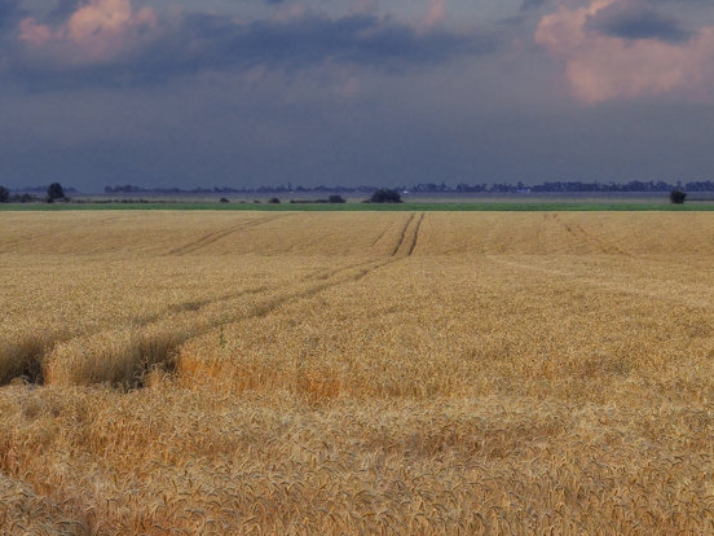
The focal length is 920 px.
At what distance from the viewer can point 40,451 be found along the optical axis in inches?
348

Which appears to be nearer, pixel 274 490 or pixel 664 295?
pixel 274 490

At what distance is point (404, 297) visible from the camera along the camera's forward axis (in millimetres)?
25293

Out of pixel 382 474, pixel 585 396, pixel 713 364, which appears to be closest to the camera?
pixel 382 474

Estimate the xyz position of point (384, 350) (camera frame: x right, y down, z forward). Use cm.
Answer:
(44, 137, 1581)

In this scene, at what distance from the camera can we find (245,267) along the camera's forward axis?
39.6m

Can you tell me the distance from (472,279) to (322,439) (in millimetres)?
23299

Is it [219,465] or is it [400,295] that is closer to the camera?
[219,465]

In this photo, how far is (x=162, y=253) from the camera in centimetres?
5826

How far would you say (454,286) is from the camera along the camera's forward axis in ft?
94.1

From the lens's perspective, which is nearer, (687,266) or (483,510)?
(483,510)

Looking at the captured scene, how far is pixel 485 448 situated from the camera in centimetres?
942

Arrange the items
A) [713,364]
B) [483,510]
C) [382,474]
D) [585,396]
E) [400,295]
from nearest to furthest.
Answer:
[483,510] → [382,474] → [585,396] → [713,364] → [400,295]

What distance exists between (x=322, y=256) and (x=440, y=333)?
36.6 meters

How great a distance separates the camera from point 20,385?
1341 centimetres

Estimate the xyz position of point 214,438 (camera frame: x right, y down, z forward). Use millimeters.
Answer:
(-1437, 1696, 9261)

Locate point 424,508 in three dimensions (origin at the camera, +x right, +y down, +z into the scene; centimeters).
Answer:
(45, 166, 665)

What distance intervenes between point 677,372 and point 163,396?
7.61 meters

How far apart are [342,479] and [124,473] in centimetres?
199

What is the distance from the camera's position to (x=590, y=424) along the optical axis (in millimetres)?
10441

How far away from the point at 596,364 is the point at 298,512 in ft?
31.5

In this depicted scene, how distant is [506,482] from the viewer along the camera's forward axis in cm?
773

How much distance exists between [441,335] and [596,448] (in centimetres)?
834
